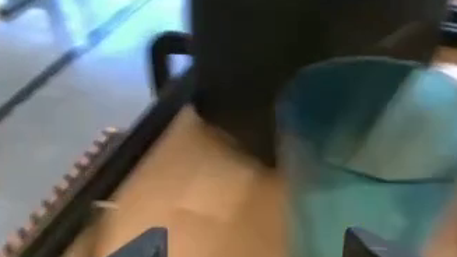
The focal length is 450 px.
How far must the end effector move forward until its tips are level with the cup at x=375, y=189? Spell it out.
Seven centimetres.

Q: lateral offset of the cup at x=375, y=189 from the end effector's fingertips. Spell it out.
Right: six centimetres.

